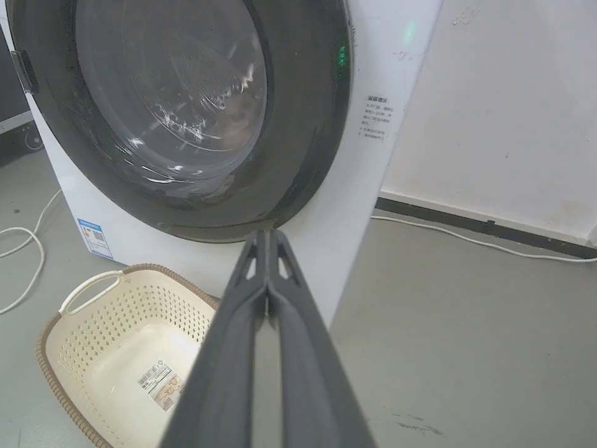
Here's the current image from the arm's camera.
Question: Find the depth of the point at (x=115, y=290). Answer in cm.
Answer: 52.2 cm

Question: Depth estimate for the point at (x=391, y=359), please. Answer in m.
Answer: 0.644 m

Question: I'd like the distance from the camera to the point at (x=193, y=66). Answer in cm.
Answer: 40.6 cm

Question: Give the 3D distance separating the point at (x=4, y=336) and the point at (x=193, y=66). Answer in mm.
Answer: 655 mm

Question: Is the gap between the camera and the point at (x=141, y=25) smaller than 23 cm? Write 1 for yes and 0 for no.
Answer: 0

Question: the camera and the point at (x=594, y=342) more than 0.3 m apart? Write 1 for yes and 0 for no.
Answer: 1

